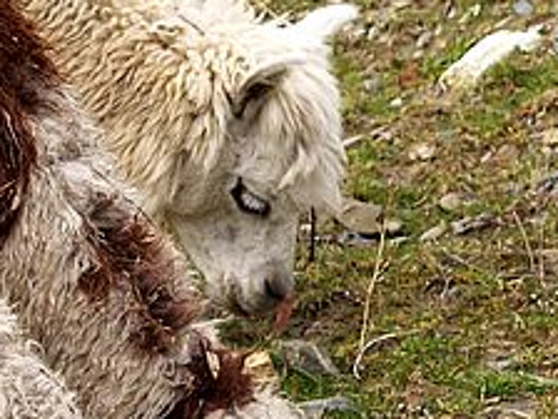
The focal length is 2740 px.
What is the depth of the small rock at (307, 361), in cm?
989.5
